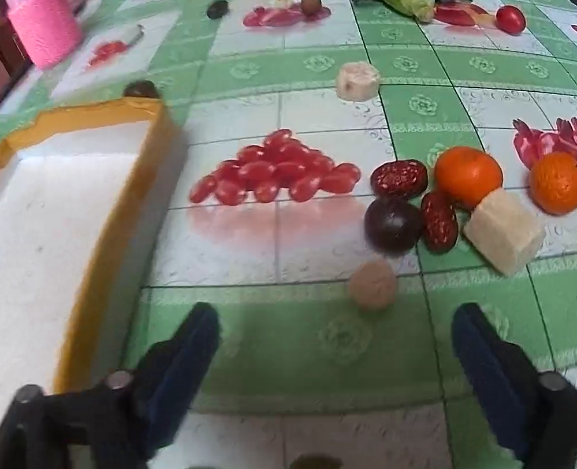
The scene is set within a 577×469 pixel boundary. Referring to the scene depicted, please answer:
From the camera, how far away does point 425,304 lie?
0.151m

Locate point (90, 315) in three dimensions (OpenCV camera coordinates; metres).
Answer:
(-0.080, 0.033, 0.124)

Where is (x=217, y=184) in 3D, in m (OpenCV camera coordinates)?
(-0.041, -0.028, 0.200)

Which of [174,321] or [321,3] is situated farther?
[321,3]

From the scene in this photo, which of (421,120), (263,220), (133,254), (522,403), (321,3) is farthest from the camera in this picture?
(321,3)

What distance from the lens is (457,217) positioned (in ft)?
0.555

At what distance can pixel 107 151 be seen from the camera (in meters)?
0.222

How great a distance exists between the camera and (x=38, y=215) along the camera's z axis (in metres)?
0.211

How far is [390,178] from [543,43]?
0.278 meters

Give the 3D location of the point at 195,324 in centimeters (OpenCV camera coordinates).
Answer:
(-2.8, 2.6, 10.0)

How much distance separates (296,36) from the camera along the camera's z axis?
0.278 m

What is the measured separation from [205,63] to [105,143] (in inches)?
4.50

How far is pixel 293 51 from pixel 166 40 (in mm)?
148

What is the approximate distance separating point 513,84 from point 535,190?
12.1cm

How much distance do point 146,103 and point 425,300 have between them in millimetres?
180

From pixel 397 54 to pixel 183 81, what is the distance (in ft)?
0.574

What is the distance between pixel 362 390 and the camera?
0.136 metres

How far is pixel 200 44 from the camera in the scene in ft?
0.962

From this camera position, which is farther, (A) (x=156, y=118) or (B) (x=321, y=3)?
(B) (x=321, y=3)

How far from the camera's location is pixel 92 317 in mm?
126

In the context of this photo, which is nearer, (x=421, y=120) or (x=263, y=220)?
(x=263, y=220)

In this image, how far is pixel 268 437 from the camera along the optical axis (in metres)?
0.130

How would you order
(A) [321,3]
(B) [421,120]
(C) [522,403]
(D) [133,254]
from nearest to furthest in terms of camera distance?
1. (C) [522,403]
2. (D) [133,254]
3. (B) [421,120]
4. (A) [321,3]
